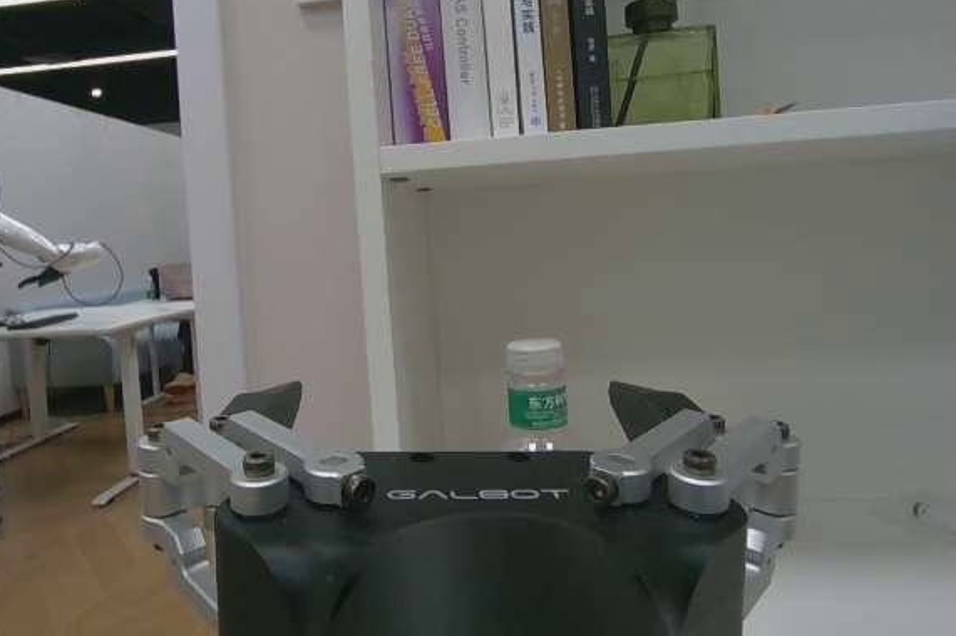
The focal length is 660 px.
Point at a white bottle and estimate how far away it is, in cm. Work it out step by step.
Pixel: (538, 409)
Edges: (508, 394), (565, 394)
Size in the image = 565 - 508 = 57 px
True size ≈ 3.9 cm
Depth = focal length · true size / size in the image = 660 · 3.9 / 57 = 45.2 cm
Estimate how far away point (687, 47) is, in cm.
51.7
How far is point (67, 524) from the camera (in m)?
2.456
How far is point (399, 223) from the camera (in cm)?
50.0
